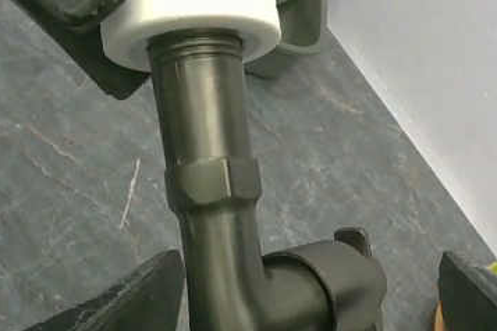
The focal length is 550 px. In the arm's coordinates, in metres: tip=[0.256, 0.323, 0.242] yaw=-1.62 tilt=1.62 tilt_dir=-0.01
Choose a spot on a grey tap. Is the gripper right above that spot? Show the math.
Grey tap: at (272, 313)
Where the gripper would land: (310, 266)
Offset right in the picture ≈ -0.018 m
Offset up in the picture ≈ -0.027 m
Picture right, in the arm's axes = (cos(yaw), sin(yaw)) = (cos(-1.62), sin(-1.62)) = (-0.049, -0.999)
Picture up, in the arm's axes = (-sin(yaw), cos(yaw)) = (0.999, -0.049)
Move = offset right * picture right + offset up * picture up = -0.018 * (-0.049, -0.999) + (-0.027) * (0.999, -0.049) = (-0.026, 0.019) m
New position = tip + move = (0.256, 0.323) + (-0.026, 0.019) = (0.230, 0.342) m
Length of the move = sqrt((-0.026)^2 + 0.019^2) = 0.032 m
Lined up (within 0.02 m)? 0.032 >= 0.02, so no
